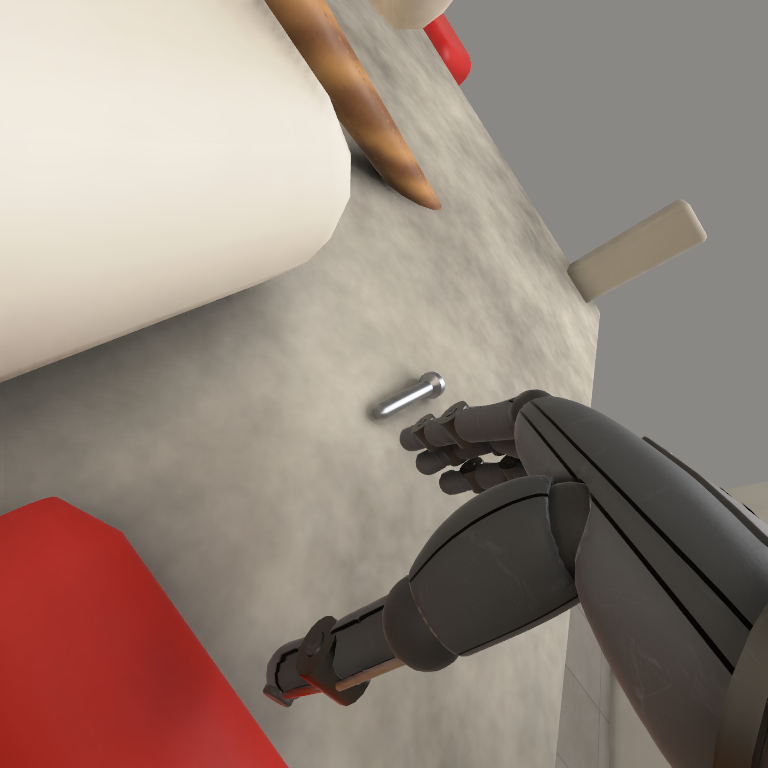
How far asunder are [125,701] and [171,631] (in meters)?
0.02

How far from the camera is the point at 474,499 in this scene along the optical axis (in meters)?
0.08

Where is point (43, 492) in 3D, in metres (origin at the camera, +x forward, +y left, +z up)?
(0.142, 0.122, -0.039)

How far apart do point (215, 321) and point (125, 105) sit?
0.12 m

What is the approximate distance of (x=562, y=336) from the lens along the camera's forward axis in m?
0.67

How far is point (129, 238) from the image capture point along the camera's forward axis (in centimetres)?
10.9

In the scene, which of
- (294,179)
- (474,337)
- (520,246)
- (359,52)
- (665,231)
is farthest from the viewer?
(665,231)

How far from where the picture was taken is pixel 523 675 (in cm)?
27.5

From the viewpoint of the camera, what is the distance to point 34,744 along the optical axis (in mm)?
90

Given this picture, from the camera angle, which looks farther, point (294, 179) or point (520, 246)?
point (520, 246)

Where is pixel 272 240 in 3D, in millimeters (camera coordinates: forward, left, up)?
(164, 46, 59)

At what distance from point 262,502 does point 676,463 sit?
0.567 ft

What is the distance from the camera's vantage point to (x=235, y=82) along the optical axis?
0.443 feet

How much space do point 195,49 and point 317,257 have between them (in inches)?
7.07

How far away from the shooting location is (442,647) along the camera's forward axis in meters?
0.08

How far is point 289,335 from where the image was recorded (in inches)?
9.93

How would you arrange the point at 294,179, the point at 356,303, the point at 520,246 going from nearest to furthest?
the point at 294,179, the point at 356,303, the point at 520,246

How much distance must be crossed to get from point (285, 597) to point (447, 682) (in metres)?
0.12

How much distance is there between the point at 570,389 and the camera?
1.941 feet

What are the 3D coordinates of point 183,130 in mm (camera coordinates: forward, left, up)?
(115, 58, 74)

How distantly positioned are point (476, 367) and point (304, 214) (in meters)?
0.28

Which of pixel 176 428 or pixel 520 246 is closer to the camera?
pixel 176 428

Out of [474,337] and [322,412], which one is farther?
[474,337]
